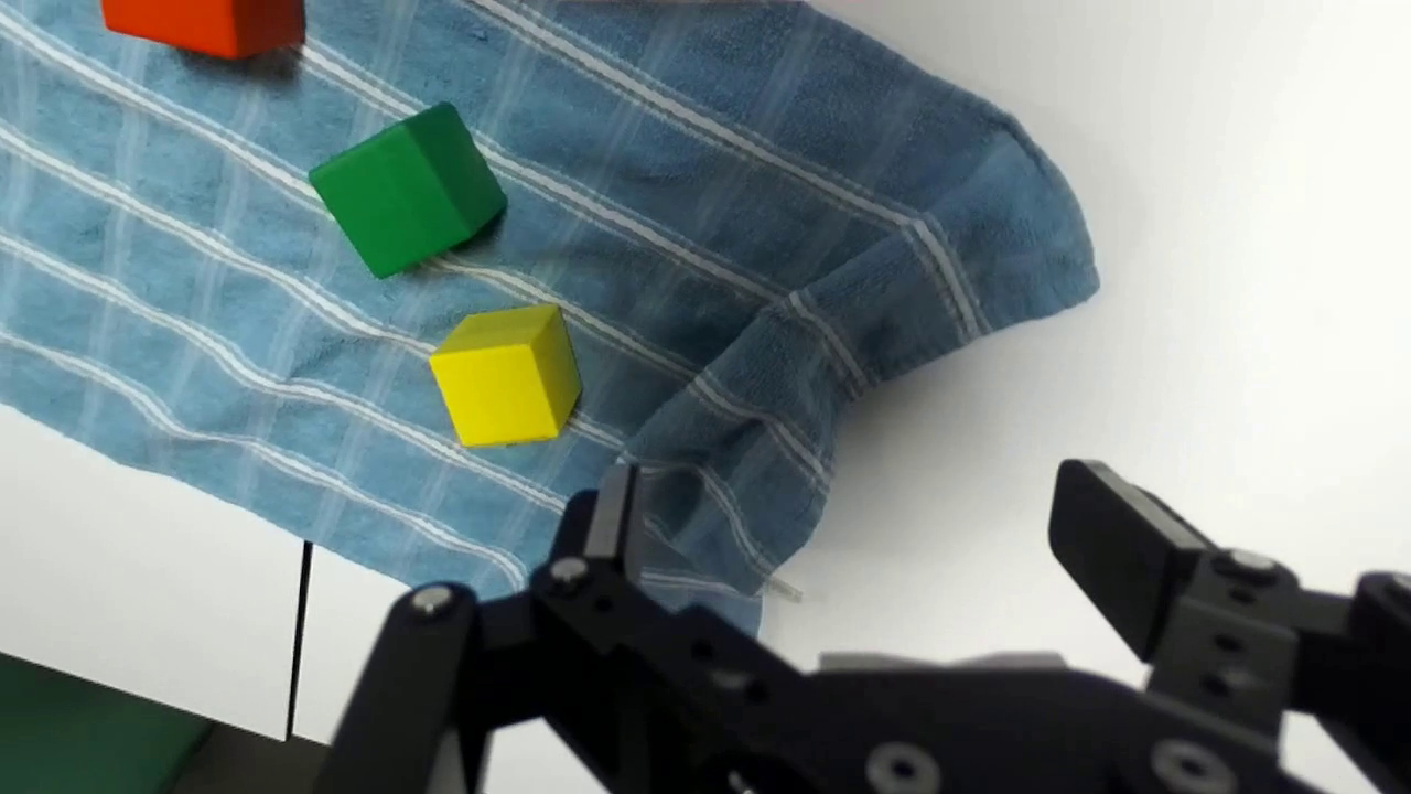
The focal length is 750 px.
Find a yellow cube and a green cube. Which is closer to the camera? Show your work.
Yellow cube: pixel (504, 382), depth ≈ 34.2 cm
Green cube: pixel (409, 193), depth ≈ 30.2 cm
Comparison: 30.2 < 34.2
Answer: green cube
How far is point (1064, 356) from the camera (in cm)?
36.2
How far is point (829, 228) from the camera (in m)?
0.341
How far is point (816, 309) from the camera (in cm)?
33.3
